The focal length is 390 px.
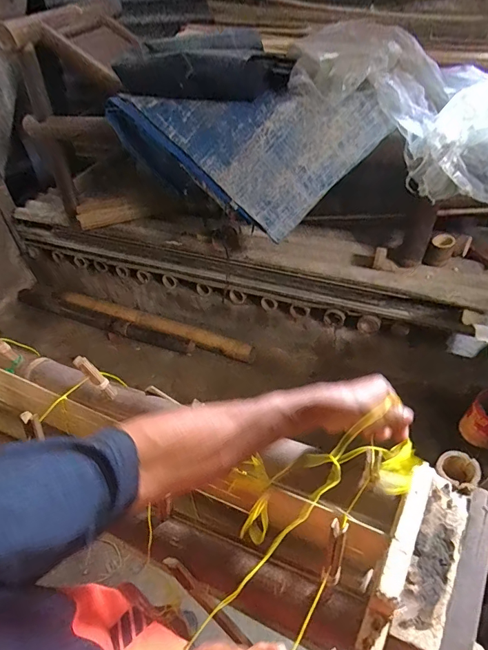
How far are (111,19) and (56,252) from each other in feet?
3.222

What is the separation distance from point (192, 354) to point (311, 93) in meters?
1.028

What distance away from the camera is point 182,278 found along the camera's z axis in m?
1.705

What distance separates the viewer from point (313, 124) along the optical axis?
1185mm

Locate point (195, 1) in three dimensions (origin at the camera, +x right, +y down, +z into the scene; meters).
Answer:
(-0.208, -1.291, 1.856)

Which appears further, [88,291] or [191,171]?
[88,291]

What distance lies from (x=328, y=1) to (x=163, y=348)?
55.82 inches

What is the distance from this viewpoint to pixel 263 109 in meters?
1.203

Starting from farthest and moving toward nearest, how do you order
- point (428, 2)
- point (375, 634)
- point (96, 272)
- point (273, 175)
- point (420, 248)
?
point (96, 272) → point (428, 2) → point (420, 248) → point (273, 175) → point (375, 634)

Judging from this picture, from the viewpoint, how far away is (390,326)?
141.1 centimetres

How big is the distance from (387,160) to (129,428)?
4.111ft

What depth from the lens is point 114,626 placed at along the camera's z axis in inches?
12.29

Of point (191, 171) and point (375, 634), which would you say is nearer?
point (375, 634)

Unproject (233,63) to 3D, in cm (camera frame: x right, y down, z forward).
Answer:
(-3.5, -69.6, 121.9)

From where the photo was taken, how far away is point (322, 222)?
148.4 cm

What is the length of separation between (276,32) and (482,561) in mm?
1488

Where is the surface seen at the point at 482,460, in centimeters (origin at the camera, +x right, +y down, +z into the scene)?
(80.4, 47.5, 130.8)

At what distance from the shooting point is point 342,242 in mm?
1500

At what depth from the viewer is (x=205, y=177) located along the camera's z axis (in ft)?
4.148

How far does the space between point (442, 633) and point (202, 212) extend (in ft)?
5.192

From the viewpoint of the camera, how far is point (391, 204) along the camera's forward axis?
4.592 ft

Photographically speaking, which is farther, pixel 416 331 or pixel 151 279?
pixel 151 279

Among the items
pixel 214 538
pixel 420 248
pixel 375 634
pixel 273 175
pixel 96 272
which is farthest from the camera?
pixel 96 272
